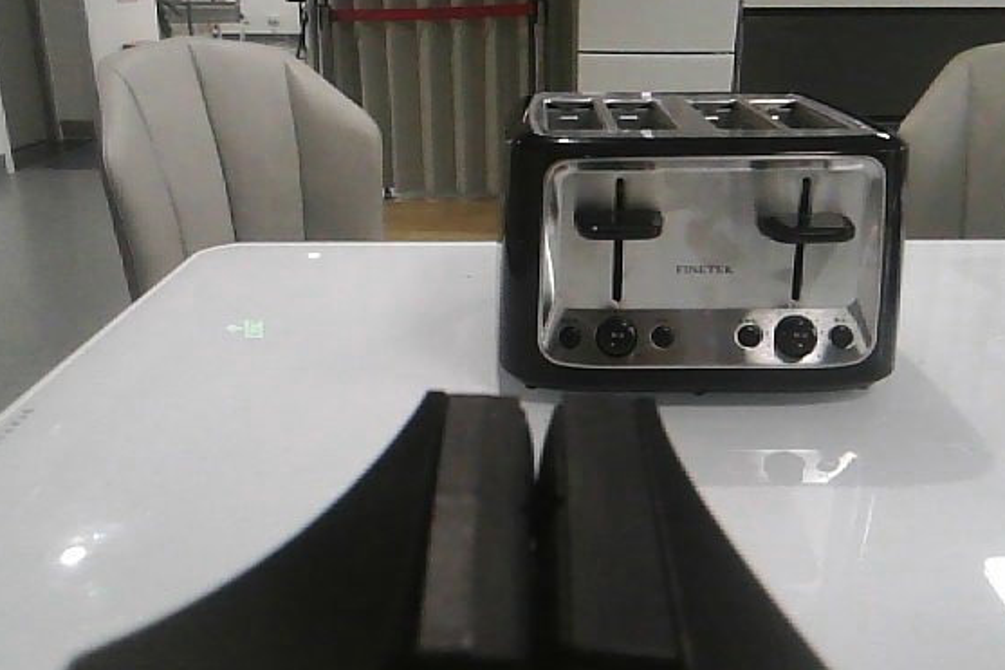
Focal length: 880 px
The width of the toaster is 9.9 inches.
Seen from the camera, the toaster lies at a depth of 22.1 inches.
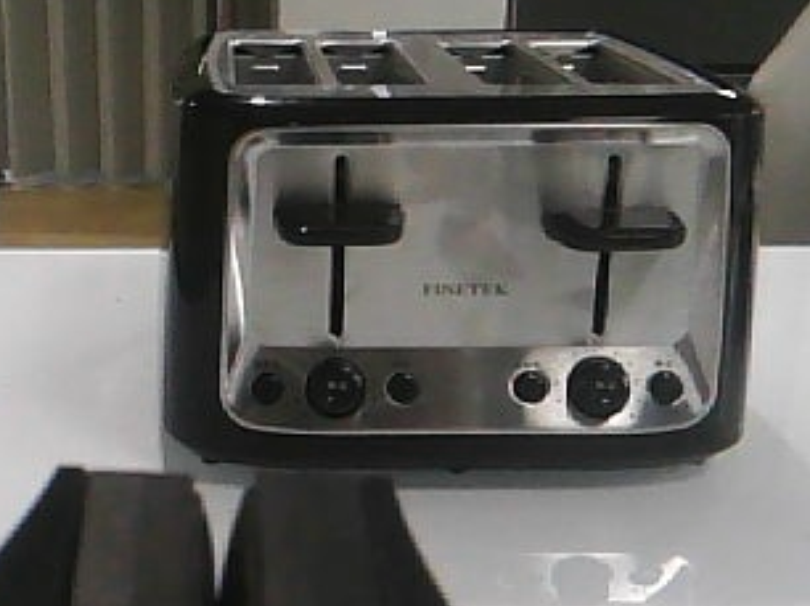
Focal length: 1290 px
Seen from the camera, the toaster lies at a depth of 22.1 inches.
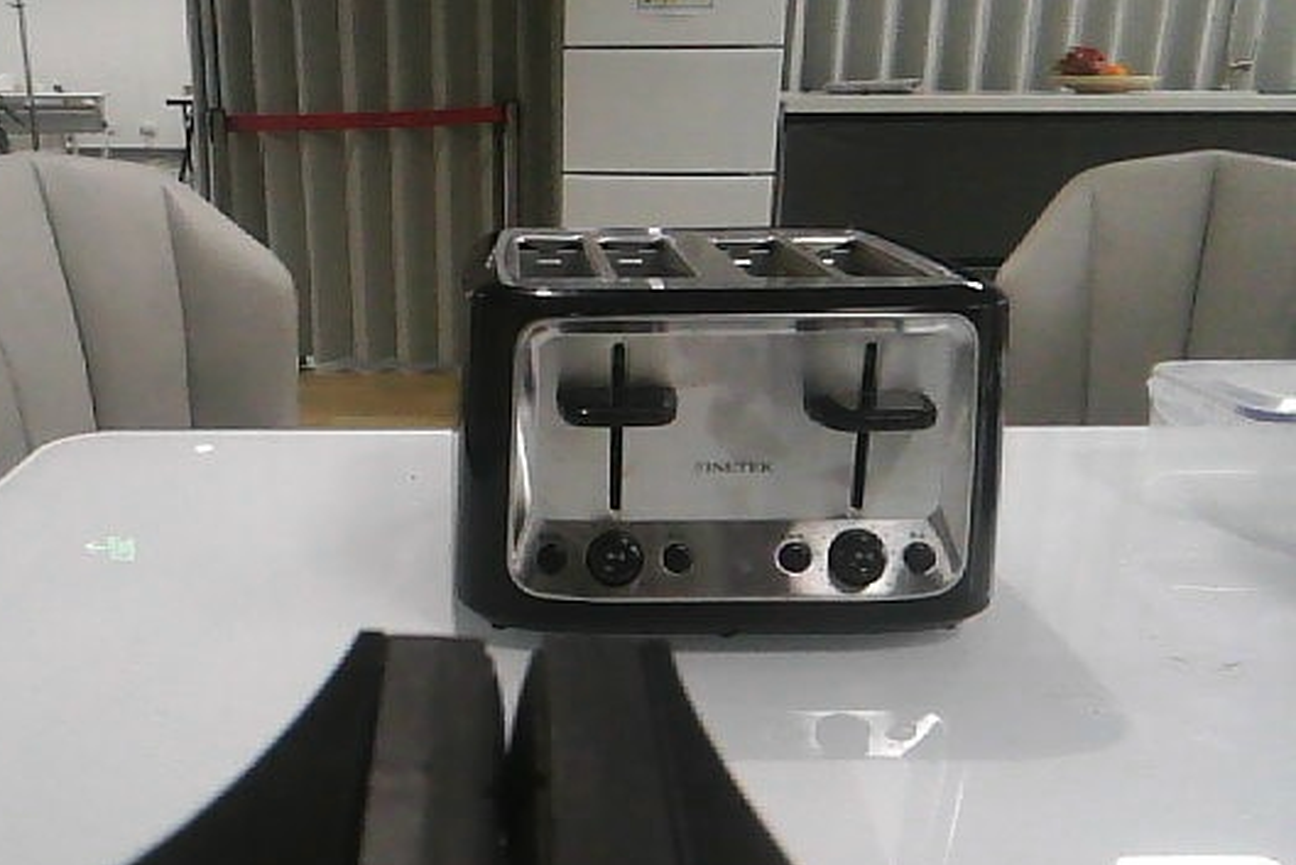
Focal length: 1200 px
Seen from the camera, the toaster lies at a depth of 22.1 inches.
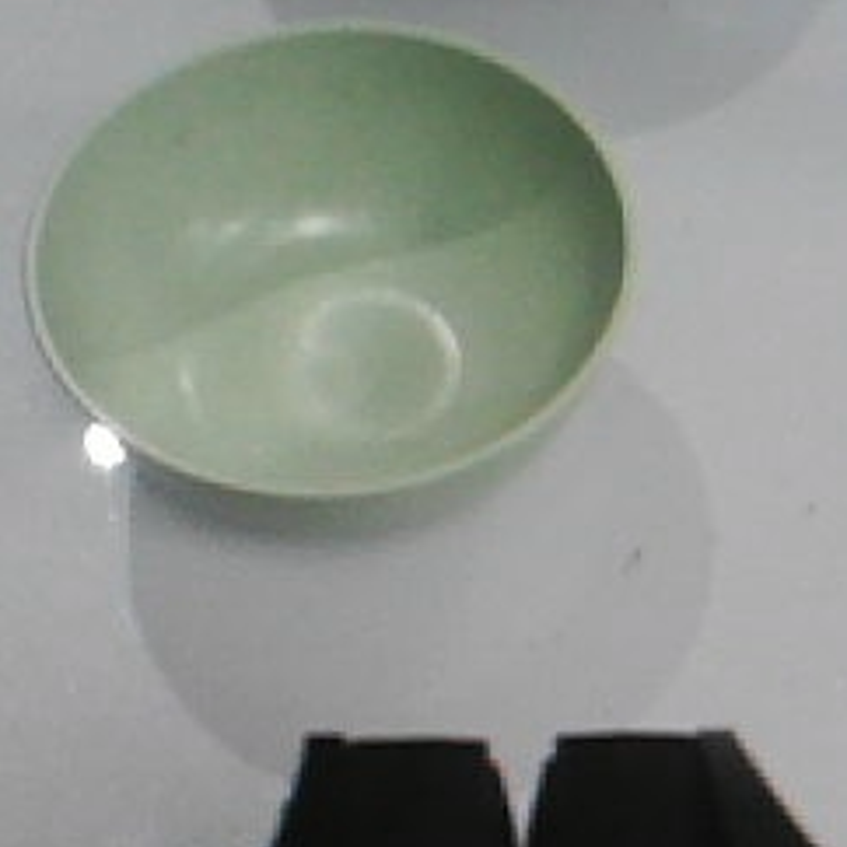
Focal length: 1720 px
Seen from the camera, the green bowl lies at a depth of 17.9 inches.
